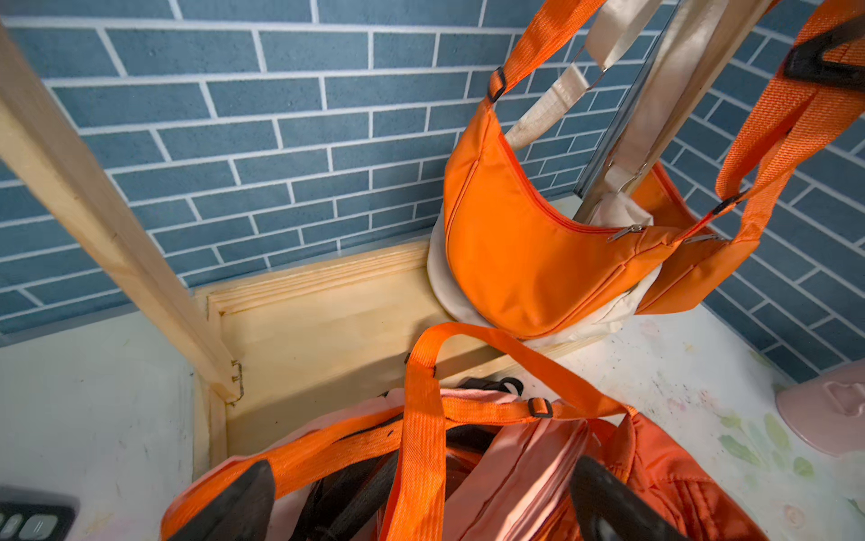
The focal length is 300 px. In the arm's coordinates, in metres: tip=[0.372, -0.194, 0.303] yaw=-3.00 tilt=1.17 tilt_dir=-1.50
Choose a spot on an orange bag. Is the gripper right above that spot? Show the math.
Orange bag: pixel (635, 449)
Where the gripper would land: (392, 514)
Error right in the image ≈ 0.183 m
Error up in the image ≈ 0.038 m
Image right, in the arm's axes = (cos(yaw), sin(yaw)) = (cos(-3.00), sin(-3.00)) = (-0.990, -0.141)
Image up, in the arm's axes = (-sin(yaw), cos(yaw)) = (0.141, -0.990)
Move = error right * image right + error up * image up = 0.183 * (-0.990, -0.141) + 0.038 * (0.141, -0.990) = (-0.176, -0.063) m
New position = tip + move = (0.372, -0.194) + (-0.176, -0.063) = (0.196, -0.257) m
Distance to move = sqrt((-0.176)^2 + (-0.063)^2) = 0.187 m
Lined up (within 0.02 m)? 0.187 >= 0.02, so no
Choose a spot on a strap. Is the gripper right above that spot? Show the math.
Strap: pixel (416, 504)
Where the gripper would land: (392, 514)
Error right in the image ≈ 0.017 m
Error up in the image ≈ 0.006 m
Image right, in the arm's axes = (cos(yaw), sin(yaw)) = (cos(-3.00), sin(-3.00)) = (-0.990, -0.141)
Image up, in the arm's axes = (-sin(yaw), cos(yaw)) = (0.141, -0.990)
Move = error right * image right + error up * image up = 0.017 * (-0.990, -0.141) + 0.006 * (0.141, -0.990) = (-0.016, -0.008) m
New position = tip + move = (0.372, -0.194) + (-0.016, -0.008) = (0.356, -0.202) m
Distance to move = sqrt((-0.016)^2 + (-0.008)^2) = 0.018 m
Lined up (within 0.02 m)? 0.018 < 0.02, so yes
